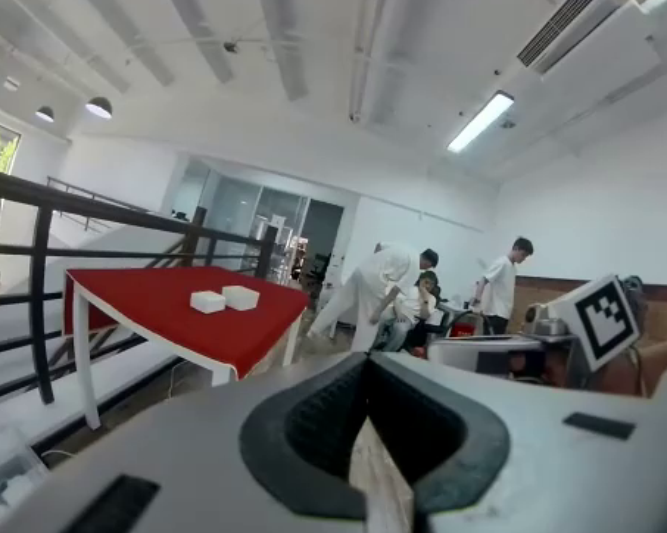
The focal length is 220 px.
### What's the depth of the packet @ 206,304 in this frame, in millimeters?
775 mm

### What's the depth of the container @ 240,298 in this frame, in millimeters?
922 mm

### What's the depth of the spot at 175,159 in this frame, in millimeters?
3705 mm

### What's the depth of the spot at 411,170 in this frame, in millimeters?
3332 mm

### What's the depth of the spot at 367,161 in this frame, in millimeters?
3352 mm

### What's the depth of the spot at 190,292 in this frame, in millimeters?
969 mm

